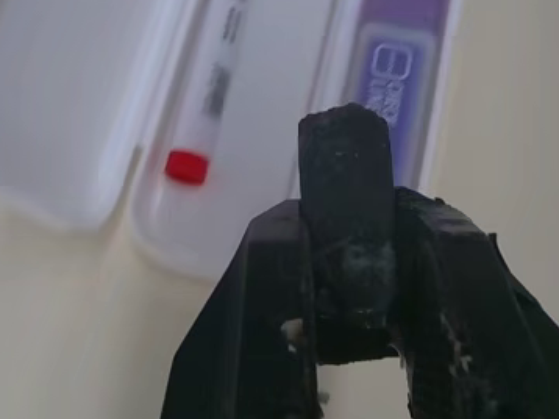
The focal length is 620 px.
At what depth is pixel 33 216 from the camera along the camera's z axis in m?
0.207

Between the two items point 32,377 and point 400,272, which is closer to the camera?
point 400,272

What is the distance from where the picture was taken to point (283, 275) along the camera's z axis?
2.92 inches

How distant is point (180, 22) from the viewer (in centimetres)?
21.6

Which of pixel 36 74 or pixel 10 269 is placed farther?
pixel 10 269

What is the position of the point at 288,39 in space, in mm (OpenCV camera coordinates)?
(3, -60, 217)

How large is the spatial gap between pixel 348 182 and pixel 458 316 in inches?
1.09

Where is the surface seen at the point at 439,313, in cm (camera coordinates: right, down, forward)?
(1.8, 1.2, 7.0)

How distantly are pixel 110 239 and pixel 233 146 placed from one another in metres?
0.050

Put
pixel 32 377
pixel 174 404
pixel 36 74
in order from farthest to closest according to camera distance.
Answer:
pixel 32 377 > pixel 36 74 > pixel 174 404

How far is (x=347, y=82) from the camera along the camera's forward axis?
0.207 meters

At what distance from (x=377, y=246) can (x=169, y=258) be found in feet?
0.412

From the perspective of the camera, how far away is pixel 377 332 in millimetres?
83

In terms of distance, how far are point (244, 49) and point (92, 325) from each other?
0.343 feet

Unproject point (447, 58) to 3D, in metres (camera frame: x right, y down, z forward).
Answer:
(0.058, -0.052, 0.212)

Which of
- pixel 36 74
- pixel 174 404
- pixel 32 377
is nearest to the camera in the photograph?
pixel 174 404

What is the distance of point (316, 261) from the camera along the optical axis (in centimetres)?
8.2

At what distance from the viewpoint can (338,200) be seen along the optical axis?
0.286ft

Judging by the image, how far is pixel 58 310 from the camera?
0.657 feet

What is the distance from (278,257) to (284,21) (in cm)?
16.0

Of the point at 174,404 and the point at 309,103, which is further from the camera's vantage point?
the point at 309,103

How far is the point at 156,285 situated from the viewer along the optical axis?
0.650 ft
